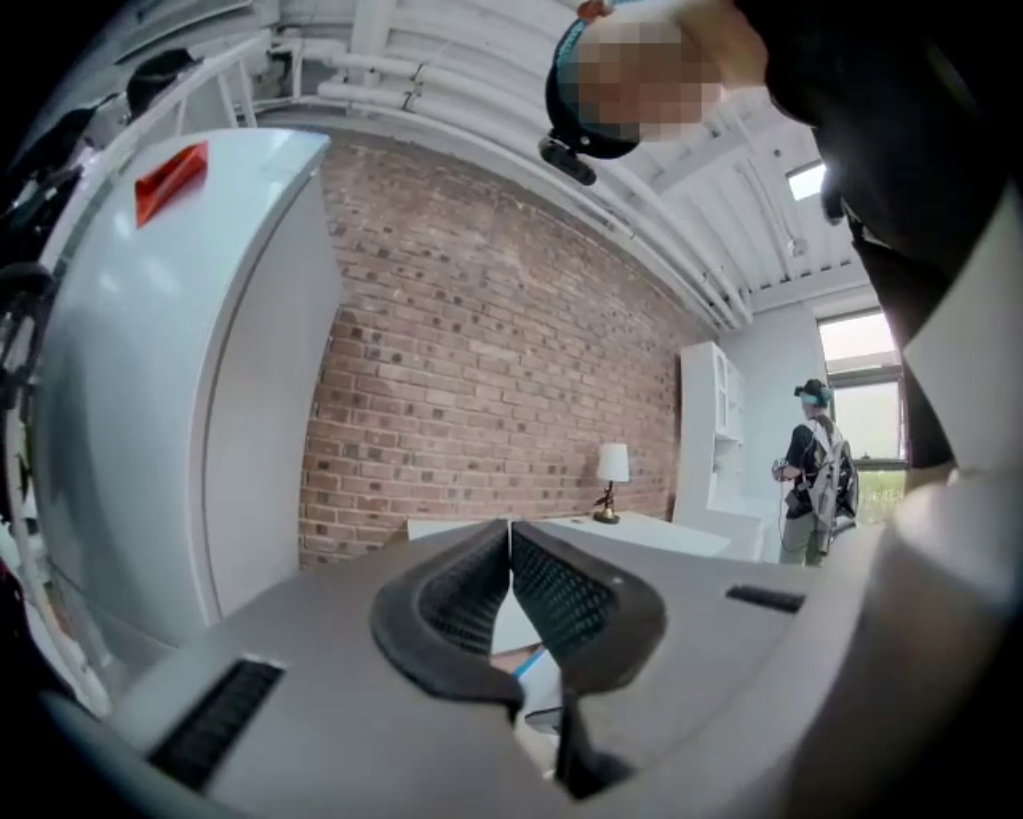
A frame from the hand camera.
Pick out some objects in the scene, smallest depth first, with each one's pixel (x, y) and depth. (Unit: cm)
- table lamp: [613, 464], 109.4 cm
- white cabinet: [708, 498], 129.8 cm

